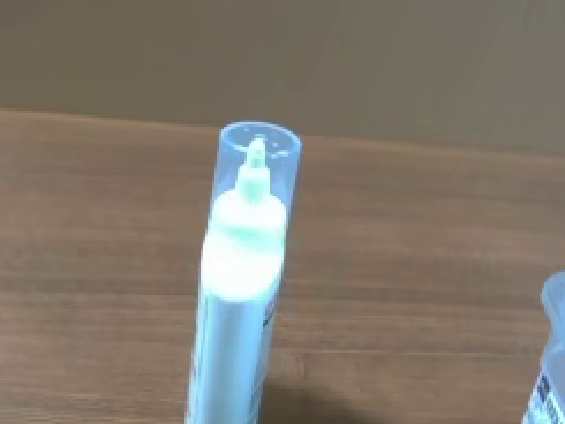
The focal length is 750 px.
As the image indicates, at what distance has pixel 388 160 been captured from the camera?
62.4 cm

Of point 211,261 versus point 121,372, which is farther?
point 121,372

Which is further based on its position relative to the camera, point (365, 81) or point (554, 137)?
point (554, 137)

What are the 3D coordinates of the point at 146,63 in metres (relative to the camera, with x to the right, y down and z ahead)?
(-0.111, -0.120, 0.600)

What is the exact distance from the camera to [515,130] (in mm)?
664

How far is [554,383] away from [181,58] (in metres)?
0.410

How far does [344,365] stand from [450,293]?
0.104m

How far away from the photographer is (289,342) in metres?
0.396

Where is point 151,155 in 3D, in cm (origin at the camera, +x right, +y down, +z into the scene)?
(-10.1, -4.3, 56.6)

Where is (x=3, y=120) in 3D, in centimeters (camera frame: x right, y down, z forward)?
(-22.4, -7.3, 58.3)

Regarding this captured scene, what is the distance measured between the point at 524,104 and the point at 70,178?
38.4cm

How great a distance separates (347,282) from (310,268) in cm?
2.4

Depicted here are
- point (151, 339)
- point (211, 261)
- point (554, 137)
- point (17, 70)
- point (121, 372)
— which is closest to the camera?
point (211, 261)

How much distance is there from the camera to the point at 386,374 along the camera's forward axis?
38.6cm

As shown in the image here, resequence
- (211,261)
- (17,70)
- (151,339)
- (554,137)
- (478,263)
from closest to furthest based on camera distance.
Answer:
(211,261) < (151,339) < (478,263) < (17,70) < (554,137)

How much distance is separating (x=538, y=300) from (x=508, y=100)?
235mm

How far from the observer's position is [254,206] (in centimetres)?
27.2

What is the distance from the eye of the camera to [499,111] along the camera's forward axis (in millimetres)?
654

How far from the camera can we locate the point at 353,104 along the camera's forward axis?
0.637m

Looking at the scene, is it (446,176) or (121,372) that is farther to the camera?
(446,176)

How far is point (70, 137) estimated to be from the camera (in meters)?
0.575

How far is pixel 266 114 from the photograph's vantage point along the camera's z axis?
0.633 metres

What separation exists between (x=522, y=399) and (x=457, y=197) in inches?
8.72
